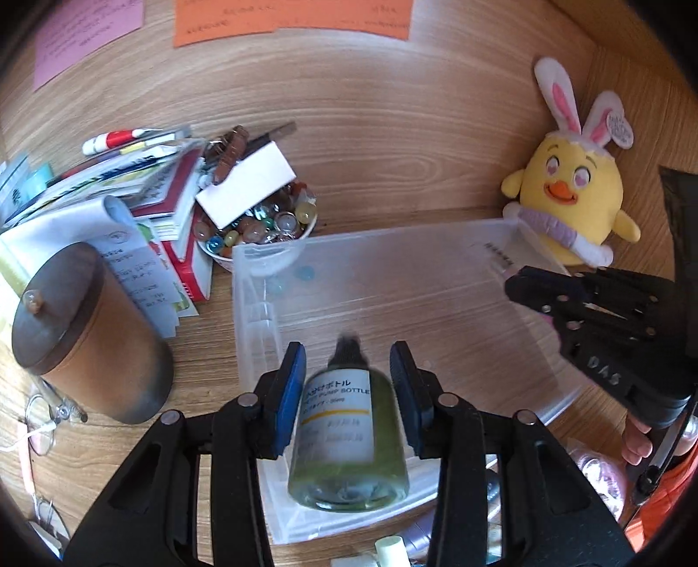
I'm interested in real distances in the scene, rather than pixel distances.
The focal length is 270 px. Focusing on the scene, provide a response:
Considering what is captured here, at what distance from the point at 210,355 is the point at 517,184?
1.373 feet

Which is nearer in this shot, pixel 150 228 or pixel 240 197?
pixel 150 228

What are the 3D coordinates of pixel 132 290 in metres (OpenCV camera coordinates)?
(-0.169, 0.006, 0.159)

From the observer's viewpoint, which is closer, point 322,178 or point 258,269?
point 258,269

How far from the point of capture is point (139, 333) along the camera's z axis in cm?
13.2

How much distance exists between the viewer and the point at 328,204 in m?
0.291

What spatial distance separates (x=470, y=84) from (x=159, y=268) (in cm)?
34.6

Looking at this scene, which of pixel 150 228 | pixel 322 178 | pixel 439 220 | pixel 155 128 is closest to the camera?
pixel 150 228

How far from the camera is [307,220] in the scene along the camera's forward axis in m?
0.217

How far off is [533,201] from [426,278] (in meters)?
0.190

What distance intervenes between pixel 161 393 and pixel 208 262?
124 mm

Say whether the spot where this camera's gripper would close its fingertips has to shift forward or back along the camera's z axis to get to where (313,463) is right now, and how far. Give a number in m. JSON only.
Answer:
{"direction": "back", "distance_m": 0.057}

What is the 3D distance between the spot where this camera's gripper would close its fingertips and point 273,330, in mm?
89

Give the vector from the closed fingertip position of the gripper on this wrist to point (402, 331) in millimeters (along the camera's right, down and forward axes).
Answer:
(44, 6, 86)

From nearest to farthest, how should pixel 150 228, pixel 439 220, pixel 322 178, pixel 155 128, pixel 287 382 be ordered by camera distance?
pixel 287 382, pixel 150 228, pixel 155 128, pixel 322 178, pixel 439 220

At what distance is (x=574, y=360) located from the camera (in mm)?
88

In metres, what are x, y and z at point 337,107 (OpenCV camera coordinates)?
(-0.011, -0.164, 0.213)

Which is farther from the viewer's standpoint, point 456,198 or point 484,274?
point 456,198

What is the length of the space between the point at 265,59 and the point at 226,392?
0.886 ft

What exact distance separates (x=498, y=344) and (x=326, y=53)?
302mm

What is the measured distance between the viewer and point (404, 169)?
0.931ft

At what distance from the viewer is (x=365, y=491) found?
68 mm

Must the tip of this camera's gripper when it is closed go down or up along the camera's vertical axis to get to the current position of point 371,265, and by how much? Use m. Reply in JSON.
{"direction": "up", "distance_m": 0.048}

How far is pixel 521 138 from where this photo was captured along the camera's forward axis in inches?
10.92

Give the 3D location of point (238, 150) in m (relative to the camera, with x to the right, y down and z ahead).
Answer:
(-0.077, -0.092, 0.159)

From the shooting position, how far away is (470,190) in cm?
33.2

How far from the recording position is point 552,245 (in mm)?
253
